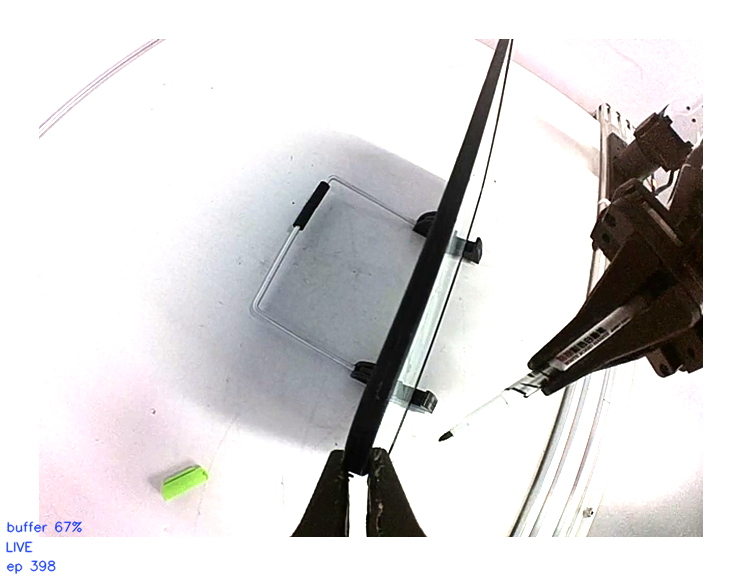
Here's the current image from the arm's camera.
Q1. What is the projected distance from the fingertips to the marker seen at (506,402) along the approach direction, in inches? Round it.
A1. 2 inches

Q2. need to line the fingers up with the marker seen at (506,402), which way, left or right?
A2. Right

